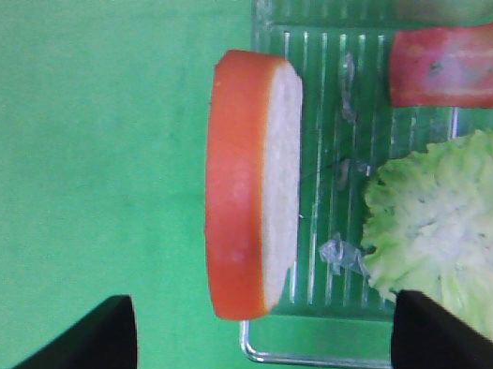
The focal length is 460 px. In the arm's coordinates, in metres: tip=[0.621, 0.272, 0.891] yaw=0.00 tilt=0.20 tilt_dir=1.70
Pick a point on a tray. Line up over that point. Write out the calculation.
Tray: at (330, 320)
Where the gripper would land: (262, 284)
Gap right in the picture ≈ 0.042 m
Gap up in the picture ≈ -0.067 m
Picture right, in the arm's axes = (cos(yaw), sin(yaw)) = (cos(0.00), sin(0.00)) = (1.000, 0.000)
Picture up, in the arm's axes = (-sin(yaw), cos(yaw)) = (0.000, 1.000)
Move = gap right * picture right + gap up * picture up = 0.042 * (1.000, 0.000) + (-0.067) * (0.000, 1.000) = (0.042, -0.067) m
Goal = tip + move = (0.621, 0.272) + (0.042, -0.067) = (0.663, 0.205) m
Distance to move = sqrt(0.042^2 + (-0.067)^2) = 0.079 m
Already lined up (within 0.02 m)? 0.079 >= 0.02, so no
